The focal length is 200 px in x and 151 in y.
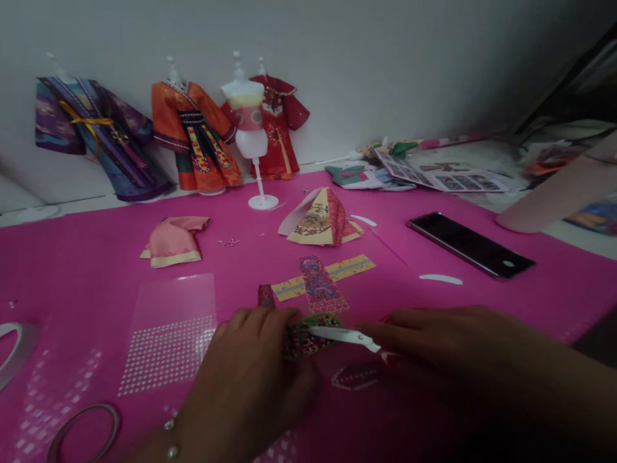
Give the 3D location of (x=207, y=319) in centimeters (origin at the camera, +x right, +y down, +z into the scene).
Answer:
(-11.7, 13.4, 21.7)

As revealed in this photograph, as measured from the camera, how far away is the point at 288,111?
1.406ft

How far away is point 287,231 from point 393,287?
7.31 inches

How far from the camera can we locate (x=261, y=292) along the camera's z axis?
9.89 inches

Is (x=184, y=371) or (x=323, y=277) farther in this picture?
(x=323, y=277)

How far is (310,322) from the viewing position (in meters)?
0.23

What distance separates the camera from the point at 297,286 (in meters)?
0.26

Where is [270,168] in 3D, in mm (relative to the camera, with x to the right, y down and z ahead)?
(-92, -196, 469)

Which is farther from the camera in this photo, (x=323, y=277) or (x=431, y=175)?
(x=431, y=175)

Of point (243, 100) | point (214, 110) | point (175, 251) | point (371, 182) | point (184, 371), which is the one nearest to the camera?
point (184, 371)

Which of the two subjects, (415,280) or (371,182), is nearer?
(415,280)

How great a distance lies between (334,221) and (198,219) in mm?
235

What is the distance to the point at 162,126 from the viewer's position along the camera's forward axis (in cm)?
29.3

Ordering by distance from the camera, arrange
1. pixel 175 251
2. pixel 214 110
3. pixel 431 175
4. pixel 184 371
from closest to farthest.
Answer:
pixel 184 371 < pixel 175 251 < pixel 214 110 < pixel 431 175

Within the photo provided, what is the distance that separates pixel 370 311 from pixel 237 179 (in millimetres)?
397

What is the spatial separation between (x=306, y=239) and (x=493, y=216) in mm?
372

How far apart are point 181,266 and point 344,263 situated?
0.24m

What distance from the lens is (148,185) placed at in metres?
0.36

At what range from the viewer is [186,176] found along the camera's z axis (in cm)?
37.3

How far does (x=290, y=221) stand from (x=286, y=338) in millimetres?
224

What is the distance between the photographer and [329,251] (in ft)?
1.04

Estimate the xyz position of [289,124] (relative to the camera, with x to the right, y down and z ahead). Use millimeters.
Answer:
(-45, -313, 447)

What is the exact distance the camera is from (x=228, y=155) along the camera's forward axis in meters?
0.39
